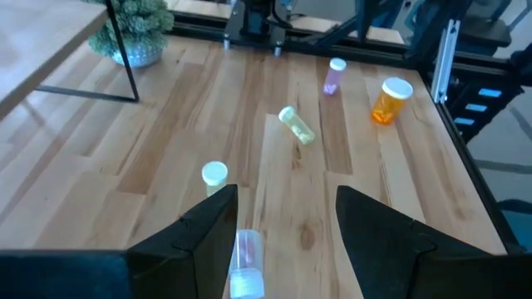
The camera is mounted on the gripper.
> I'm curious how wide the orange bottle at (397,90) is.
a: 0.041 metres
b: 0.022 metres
a: 0.041 metres
